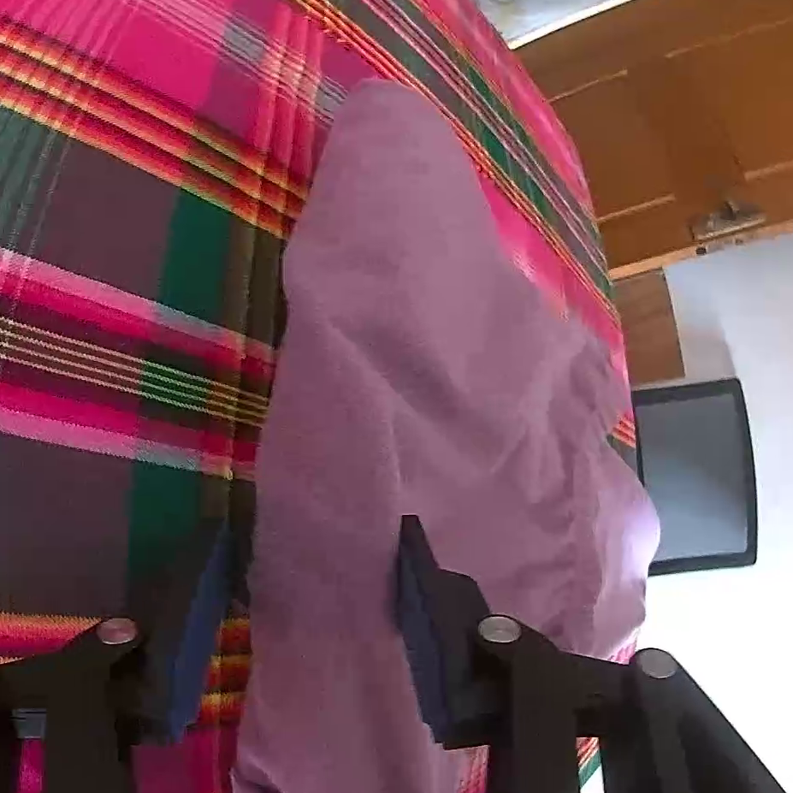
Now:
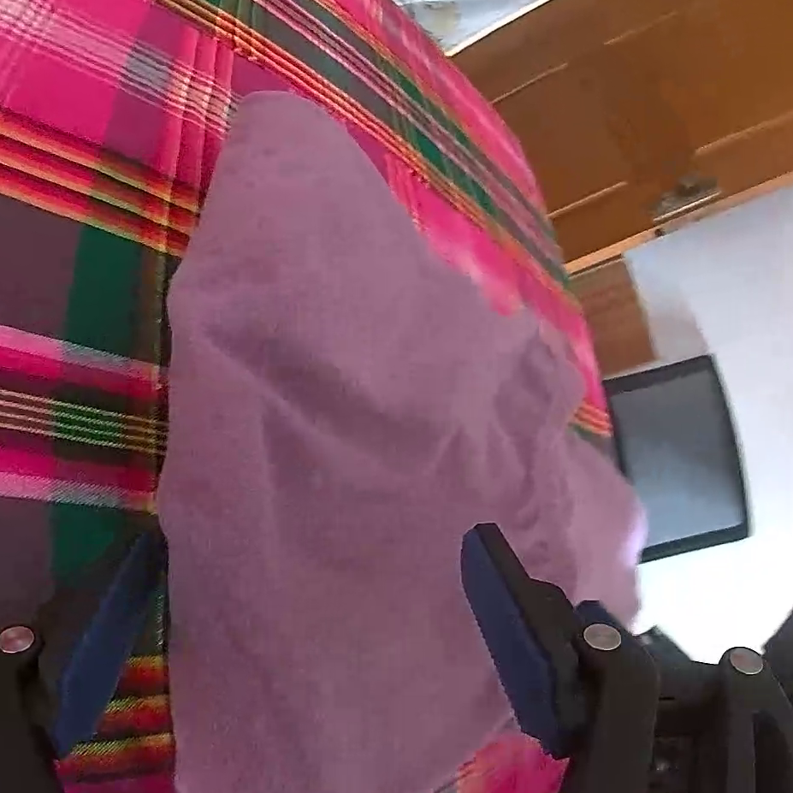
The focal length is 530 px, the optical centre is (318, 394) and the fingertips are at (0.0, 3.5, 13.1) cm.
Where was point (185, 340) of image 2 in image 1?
[301, 320]
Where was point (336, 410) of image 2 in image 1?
[428, 401]
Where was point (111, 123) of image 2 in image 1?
[210, 92]
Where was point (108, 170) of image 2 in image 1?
[204, 138]
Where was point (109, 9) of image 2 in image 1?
out of view
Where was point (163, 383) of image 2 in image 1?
[256, 356]
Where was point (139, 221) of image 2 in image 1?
[232, 191]
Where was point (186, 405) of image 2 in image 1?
[294, 382]
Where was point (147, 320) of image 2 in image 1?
[236, 290]
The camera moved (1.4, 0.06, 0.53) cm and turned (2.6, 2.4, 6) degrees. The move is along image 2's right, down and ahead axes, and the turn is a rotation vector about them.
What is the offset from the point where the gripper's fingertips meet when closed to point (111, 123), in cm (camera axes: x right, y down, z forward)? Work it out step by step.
Match in image 1: (210, 92)
Lens distortion: too large to triangulate
Depth by eye ≈ 13.2 cm
Right of the camera ≈ -6.1 cm
Down from the camera ≈ -8.0 cm
Offset = (right, down, depth) - fingertips = (-6.1, -8.0, 13.2) - (0.0, 3.5, 13.1) = (-6.1, -11.5, 0.1) cm
Would closing now pinch that exact spot? no
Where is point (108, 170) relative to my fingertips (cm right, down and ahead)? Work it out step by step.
Match in image 1: (204, 138)
Lens distortion: too large to triangulate
Depth by eye ≈ 12.8 cm
Right of the camera ≈ -5.8 cm
Down from the camera ≈ -6.2 cm
Offset = (right, down, depth) - fingertips = (-5.8, -6.2, 12.8) - (0.0, 3.5, 13.1) = (-5.8, -9.7, -0.3) cm
Would closing now pinch that exact spot? no
